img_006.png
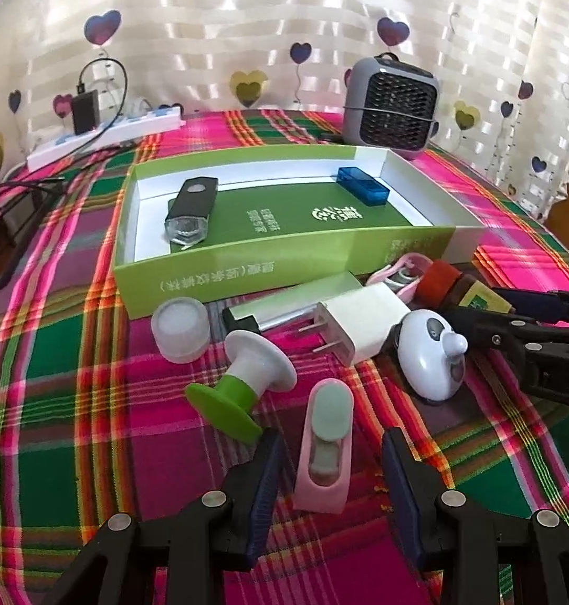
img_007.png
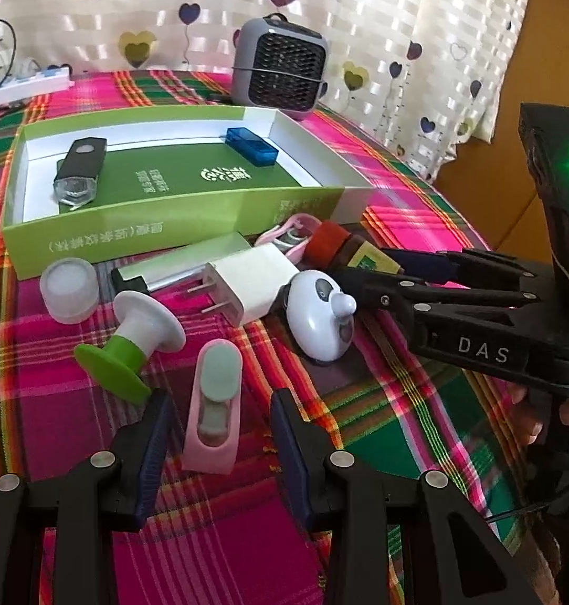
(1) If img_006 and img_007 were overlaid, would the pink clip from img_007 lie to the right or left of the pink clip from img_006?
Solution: Left
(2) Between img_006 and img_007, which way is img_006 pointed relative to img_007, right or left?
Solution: Left
